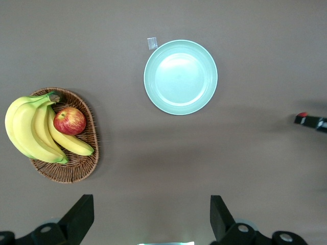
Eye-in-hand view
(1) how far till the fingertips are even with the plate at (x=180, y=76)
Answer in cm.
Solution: About 39.9 cm.
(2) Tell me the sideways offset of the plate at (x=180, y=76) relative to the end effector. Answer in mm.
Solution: About 53 mm to the right.
